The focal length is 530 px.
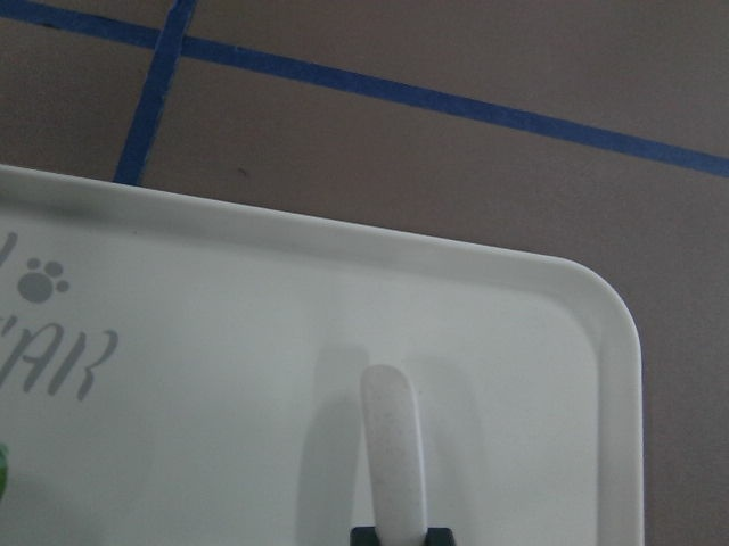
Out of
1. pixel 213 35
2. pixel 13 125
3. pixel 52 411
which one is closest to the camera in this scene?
pixel 52 411

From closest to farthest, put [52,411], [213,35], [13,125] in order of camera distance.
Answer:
1. [52,411]
2. [13,125]
3. [213,35]

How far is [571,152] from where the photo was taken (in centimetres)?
23.0

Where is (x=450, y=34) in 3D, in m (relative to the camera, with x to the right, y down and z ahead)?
(0.038, -0.109, 0.238)

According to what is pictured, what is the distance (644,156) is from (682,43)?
0.235ft

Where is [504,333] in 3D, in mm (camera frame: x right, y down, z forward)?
(53, 22, 200)

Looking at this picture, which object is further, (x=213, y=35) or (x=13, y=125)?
(x=213, y=35)

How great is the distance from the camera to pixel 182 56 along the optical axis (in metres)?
0.215

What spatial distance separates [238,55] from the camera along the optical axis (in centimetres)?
21.9

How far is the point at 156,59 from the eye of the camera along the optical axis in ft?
0.699

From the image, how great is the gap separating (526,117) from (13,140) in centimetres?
20.5

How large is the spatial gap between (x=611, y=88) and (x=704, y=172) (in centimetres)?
5.6

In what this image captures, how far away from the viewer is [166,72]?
21.2 centimetres

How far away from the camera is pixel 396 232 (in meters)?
0.195

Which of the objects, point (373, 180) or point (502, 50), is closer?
point (373, 180)

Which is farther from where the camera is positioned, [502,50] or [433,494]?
[502,50]

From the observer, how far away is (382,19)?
0.770 feet

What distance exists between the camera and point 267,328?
0.189m

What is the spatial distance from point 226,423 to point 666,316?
0.176m

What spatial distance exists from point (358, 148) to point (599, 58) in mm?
127

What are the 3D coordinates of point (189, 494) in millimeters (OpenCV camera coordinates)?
(-57, 70, 171)

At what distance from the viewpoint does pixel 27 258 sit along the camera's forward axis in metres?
0.182

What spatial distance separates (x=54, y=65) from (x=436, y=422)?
0.200m
